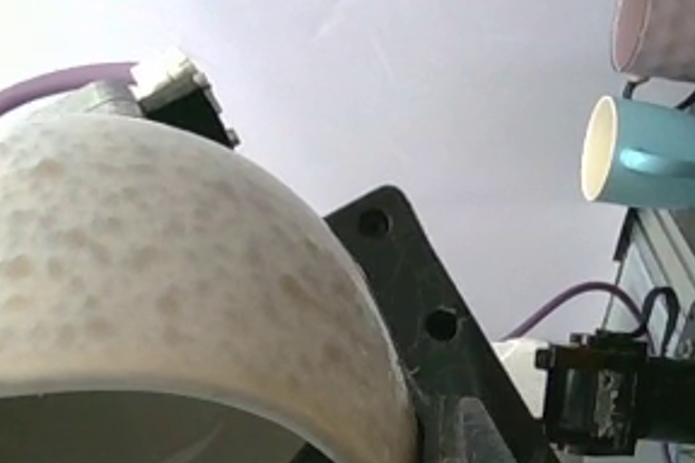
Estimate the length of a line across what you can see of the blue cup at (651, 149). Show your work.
Actual span ≈ 7.5 cm
Edges: (648, 205), (655, 104)
Span in the image = √((655 − 648)² + (205 − 104)²) = 101 px
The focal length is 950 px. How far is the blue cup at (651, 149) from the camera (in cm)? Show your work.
Distance = focal length × actual span ÷ span in the image = 950 × 7.5 ÷ 101 = 70.5 cm
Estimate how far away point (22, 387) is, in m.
0.10
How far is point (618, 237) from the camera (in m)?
0.97
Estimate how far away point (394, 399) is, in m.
0.12
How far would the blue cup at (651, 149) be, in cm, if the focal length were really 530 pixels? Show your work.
Distance = focal length × actual span ÷ span in the image = 530 × 7.5 ÷ 101 = 39.4 cm
